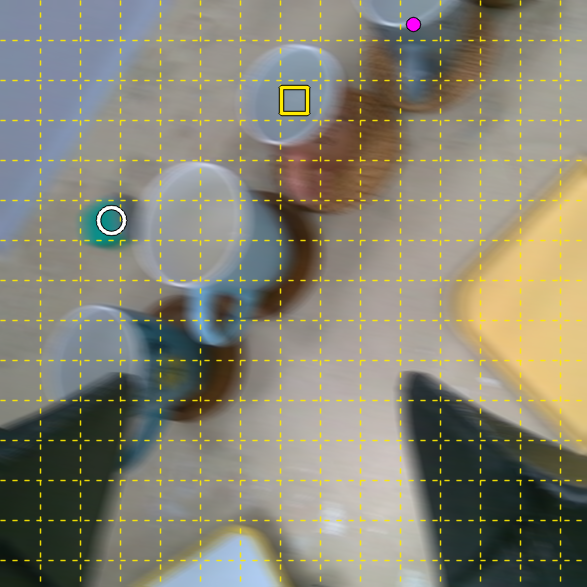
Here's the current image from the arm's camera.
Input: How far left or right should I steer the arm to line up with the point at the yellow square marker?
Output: Right: 1.0 centimeters
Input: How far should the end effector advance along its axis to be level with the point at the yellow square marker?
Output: Roughly 26.6 centimeters
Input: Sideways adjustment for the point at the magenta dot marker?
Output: Right: 8.2 centimeters
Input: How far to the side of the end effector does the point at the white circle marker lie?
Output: Left: 16.4 centimeters
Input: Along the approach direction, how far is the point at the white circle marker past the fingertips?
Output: Roughly 28.6 centimeters
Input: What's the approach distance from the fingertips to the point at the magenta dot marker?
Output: Roughly 23.8 centimeters
